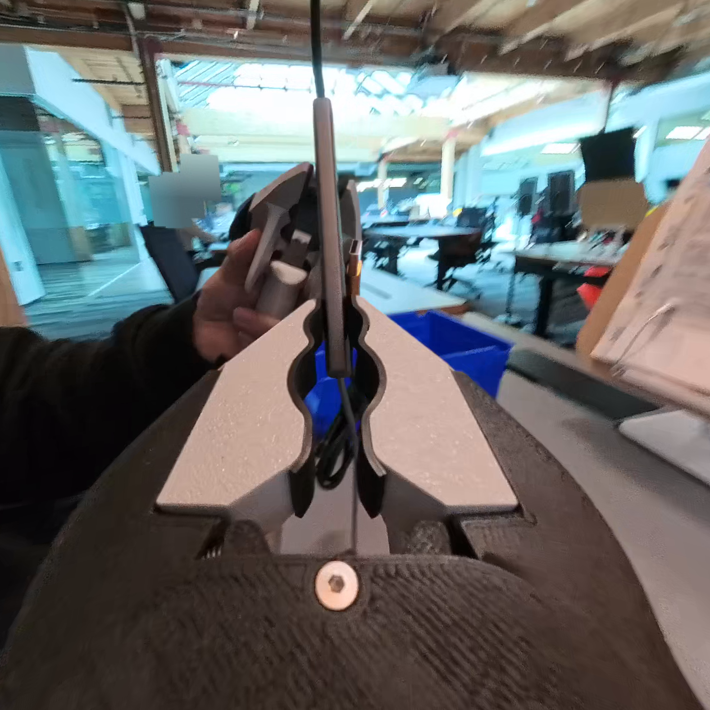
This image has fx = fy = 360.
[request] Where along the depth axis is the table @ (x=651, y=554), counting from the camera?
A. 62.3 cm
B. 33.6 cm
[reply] B
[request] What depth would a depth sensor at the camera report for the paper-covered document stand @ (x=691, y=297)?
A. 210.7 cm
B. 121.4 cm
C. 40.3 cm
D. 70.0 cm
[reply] C
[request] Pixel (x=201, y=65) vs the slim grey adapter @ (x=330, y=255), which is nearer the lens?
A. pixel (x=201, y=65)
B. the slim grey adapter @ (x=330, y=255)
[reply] B
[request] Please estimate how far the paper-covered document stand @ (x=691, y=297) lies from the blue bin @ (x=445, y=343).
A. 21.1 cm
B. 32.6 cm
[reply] B
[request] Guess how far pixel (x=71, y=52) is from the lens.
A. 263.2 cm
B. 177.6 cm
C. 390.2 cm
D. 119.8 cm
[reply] C
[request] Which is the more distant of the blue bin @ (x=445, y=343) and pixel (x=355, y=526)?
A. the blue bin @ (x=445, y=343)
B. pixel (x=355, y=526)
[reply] A
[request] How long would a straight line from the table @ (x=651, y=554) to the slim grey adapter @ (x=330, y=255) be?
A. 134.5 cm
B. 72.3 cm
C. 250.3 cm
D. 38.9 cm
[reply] D
